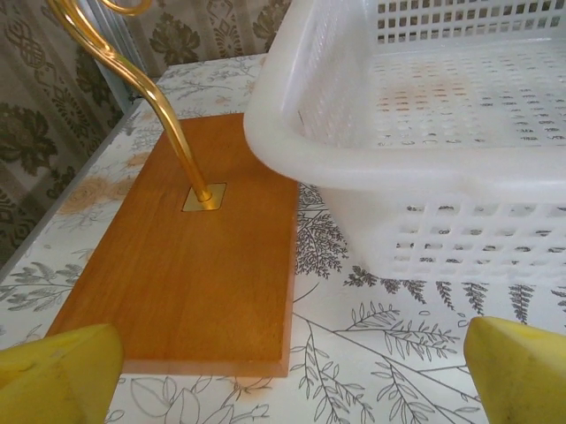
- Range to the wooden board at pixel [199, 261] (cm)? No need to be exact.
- 19 centimetres.
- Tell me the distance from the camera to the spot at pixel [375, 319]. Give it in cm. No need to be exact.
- 17 centimetres.
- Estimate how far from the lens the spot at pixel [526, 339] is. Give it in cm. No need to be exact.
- 8 centimetres.
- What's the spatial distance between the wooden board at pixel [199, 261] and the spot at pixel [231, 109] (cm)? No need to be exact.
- 20 centimetres.
